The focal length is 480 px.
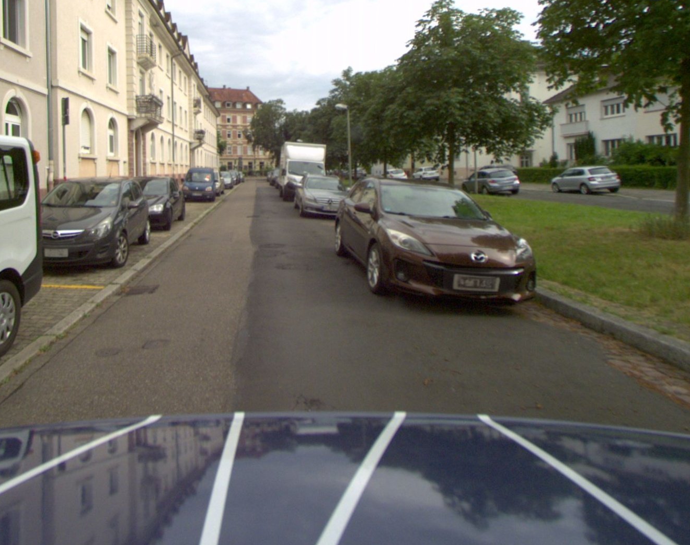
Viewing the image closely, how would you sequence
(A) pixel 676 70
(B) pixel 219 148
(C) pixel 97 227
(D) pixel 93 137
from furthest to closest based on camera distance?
(B) pixel 219 148, (D) pixel 93 137, (A) pixel 676 70, (C) pixel 97 227

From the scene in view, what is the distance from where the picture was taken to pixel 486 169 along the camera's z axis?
27436 millimetres

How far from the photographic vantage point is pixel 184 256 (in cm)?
926

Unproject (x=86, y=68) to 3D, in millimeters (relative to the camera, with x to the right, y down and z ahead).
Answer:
(-9360, -7259, 14797)

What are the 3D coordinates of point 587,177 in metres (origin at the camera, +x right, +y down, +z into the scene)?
(12.52, -5.37, 28.45)

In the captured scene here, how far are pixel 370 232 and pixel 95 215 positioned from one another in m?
4.53

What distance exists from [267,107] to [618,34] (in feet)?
234

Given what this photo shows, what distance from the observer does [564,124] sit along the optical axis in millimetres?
43085

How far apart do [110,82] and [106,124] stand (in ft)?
8.64

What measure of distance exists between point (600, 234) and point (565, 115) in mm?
38727

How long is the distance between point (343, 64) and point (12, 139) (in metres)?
30.0

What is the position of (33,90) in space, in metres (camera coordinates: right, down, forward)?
(-8.63, -4.89, 11.11)

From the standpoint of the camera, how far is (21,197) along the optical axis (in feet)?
12.8

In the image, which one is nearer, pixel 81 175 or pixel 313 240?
pixel 313 240

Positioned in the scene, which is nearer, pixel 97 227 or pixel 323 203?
pixel 97 227

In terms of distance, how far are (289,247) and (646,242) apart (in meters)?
5.56

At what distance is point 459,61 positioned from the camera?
1655cm

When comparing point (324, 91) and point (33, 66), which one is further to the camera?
point (324, 91)

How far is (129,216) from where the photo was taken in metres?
7.80

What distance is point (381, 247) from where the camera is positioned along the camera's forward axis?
5.66 meters

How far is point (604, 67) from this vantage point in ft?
37.5

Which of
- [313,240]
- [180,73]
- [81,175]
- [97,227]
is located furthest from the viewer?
[180,73]

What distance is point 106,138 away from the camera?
16.8 meters
